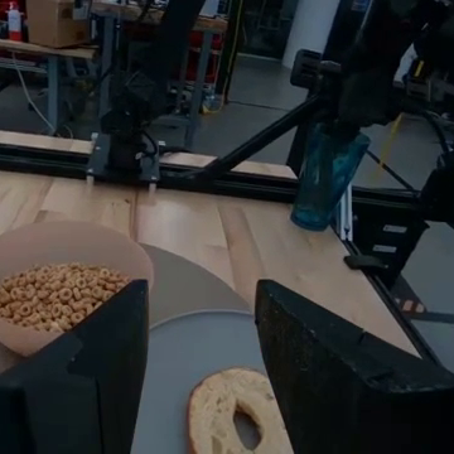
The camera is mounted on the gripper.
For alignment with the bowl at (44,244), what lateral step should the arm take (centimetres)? 15.4 centimetres left
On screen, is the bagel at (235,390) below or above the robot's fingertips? Below
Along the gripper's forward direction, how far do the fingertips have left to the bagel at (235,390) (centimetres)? 19.3 centimetres
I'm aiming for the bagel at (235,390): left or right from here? Right
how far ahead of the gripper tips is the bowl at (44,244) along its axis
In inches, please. 12.9 inches
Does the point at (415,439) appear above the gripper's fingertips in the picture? No
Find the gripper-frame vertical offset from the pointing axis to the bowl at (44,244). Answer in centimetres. 11.5 centimetres down
